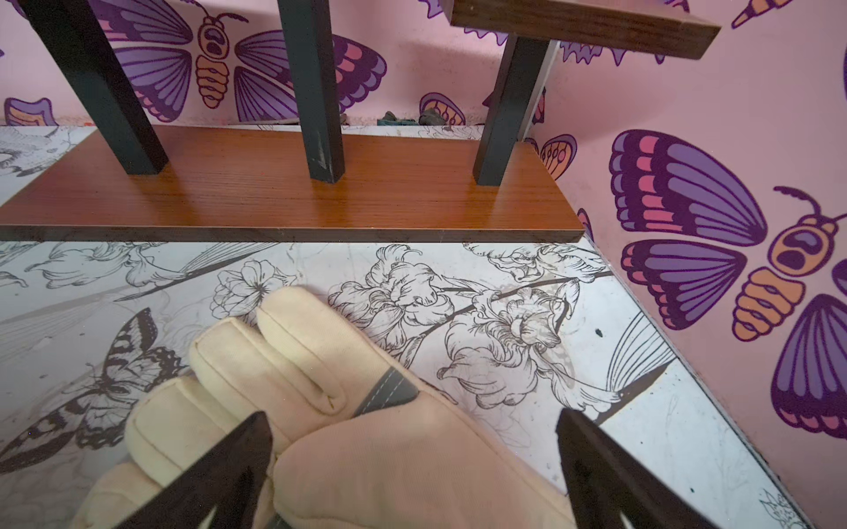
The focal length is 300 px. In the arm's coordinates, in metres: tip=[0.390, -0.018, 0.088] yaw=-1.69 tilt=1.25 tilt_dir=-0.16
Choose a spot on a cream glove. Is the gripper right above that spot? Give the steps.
Cream glove: pixel (389, 457)
Where the gripper would land: (404, 473)
Gap right in the picture ≈ -0.008 m
Gap up in the picture ≈ 0.006 m
Picture right, in the arm's axes = (cos(yaw), sin(yaw)) = (cos(-1.69), sin(-1.69)) = (-0.119, -0.993)
Picture up, in the arm's axes = (-sin(yaw), cos(yaw)) = (0.993, -0.119)
Move = gap right × picture right + gap up × picture up = -0.008 × (-0.119, -0.993) + 0.006 × (0.993, -0.119) = (0.007, 0.007) m
Goal = tip + move = (0.390, -0.018) + (0.007, 0.007) = (0.397, -0.011) m
Length of the move = √(0.007² + 0.007²) = 0.010 m
Lined up (within 0.02 m)? 0.010 < 0.02, so yes
